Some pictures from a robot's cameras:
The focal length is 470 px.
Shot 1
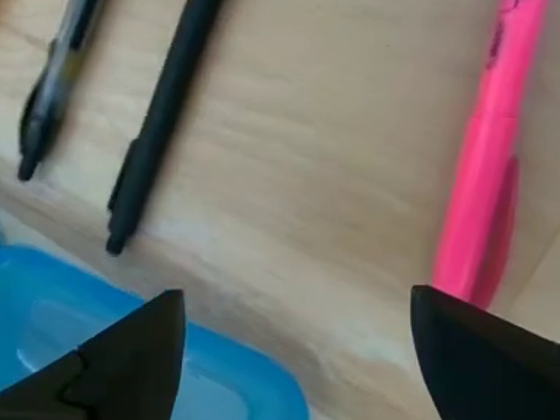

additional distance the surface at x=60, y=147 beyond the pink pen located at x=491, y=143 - 5.3 centimetres
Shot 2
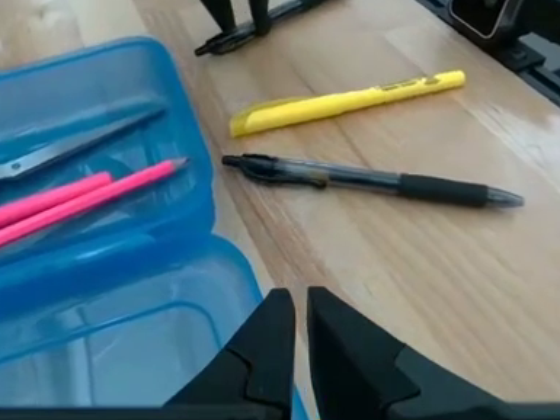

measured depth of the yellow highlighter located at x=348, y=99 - 26.7 centimetres
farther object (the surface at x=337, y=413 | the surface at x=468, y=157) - the surface at x=468, y=157
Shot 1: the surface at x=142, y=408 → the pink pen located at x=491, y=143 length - 10.2 centimetres
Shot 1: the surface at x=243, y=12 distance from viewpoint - 14.4 centimetres
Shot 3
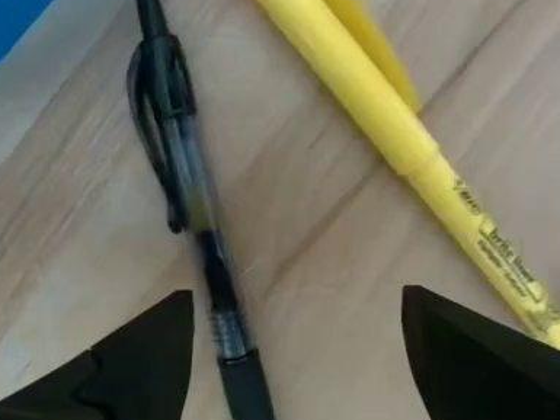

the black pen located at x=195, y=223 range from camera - 11.0 centimetres
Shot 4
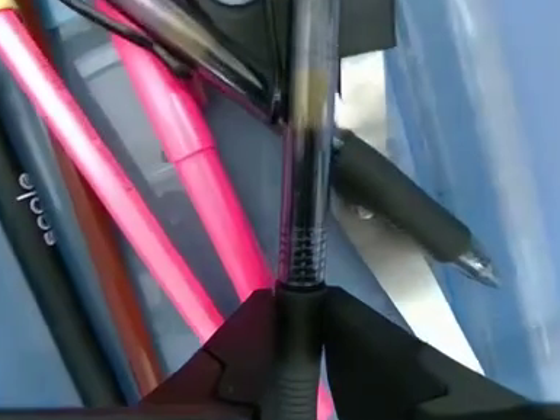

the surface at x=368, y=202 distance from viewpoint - 10.7 centimetres
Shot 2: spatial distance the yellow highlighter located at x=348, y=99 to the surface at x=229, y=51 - 10.1 centimetres
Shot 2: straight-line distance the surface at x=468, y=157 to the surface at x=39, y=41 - 31.3 centimetres
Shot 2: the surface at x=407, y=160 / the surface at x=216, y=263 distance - 11.4 centimetres
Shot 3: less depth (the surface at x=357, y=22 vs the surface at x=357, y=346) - the surface at x=357, y=22
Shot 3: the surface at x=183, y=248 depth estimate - 11.6 centimetres
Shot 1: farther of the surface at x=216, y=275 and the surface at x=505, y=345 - the surface at x=216, y=275
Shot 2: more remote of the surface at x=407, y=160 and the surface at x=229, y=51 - the surface at x=229, y=51
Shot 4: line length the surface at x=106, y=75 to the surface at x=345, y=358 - 8.0 centimetres
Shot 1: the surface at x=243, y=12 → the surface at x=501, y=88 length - 7.6 centimetres
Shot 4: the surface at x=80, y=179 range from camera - 10.4 centimetres
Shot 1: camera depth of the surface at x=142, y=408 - 7.6 centimetres
